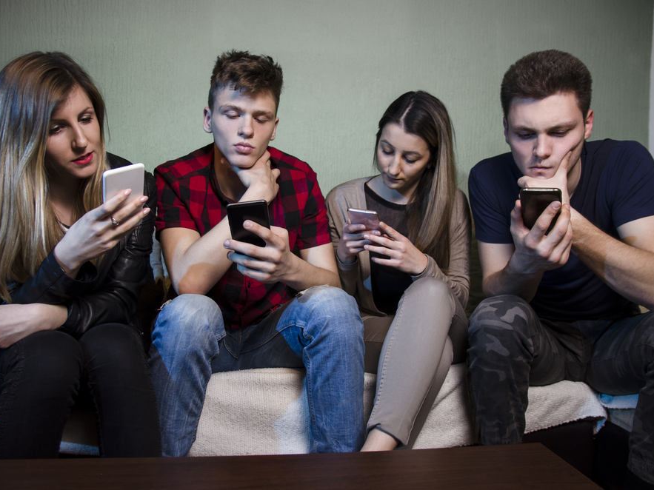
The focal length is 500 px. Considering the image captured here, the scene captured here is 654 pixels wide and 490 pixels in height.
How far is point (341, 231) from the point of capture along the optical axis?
143 centimetres

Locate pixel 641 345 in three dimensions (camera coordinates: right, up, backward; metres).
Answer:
(0.66, -0.21, -1.06)

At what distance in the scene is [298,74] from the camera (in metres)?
1.78

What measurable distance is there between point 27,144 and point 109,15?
2.98 ft

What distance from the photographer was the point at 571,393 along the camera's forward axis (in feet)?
3.88

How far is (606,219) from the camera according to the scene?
125cm

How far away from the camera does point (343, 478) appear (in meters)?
0.61

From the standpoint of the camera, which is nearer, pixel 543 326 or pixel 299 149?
pixel 543 326

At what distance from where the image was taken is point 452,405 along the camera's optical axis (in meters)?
1.16

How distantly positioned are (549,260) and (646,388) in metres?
0.31

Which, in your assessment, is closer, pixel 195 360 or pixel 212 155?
pixel 195 360

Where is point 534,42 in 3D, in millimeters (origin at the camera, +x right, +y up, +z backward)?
(774, 757, -1882)

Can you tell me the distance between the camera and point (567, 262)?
1.26 meters

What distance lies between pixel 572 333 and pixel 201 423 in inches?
35.2

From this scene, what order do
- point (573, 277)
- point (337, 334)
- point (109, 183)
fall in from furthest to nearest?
point (573, 277) → point (337, 334) → point (109, 183)

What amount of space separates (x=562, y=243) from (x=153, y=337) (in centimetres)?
88

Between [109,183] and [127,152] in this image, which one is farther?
[127,152]

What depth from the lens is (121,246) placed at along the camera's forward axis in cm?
108

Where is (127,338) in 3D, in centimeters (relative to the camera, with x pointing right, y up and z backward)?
(-40, -19, -98)

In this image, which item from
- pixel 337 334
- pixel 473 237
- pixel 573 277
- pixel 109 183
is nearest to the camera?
pixel 109 183

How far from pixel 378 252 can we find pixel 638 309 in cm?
66

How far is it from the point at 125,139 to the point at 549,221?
1.39 metres

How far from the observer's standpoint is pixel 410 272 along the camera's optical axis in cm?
126
